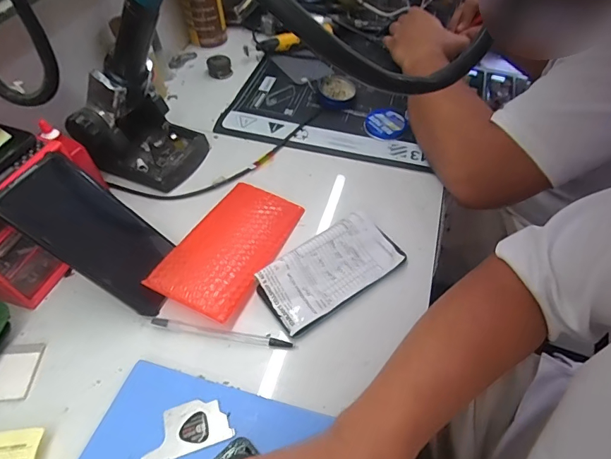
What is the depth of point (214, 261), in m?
0.445
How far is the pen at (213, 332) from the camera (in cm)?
40.2
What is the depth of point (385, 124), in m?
0.609
